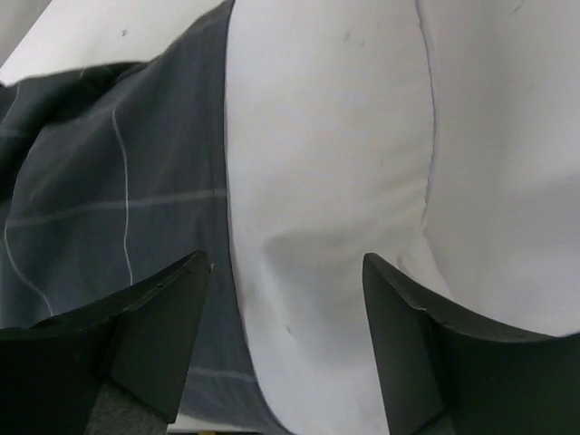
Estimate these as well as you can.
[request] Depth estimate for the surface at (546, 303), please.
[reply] 26.6 centimetres
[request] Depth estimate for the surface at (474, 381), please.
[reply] 5.5 centimetres
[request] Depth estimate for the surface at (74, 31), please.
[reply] 52.5 centimetres
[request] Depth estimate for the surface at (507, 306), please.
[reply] 28.0 centimetres
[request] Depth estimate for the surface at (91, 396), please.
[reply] 6.7 centimetres
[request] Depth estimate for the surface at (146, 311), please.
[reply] 9.0 centimetres
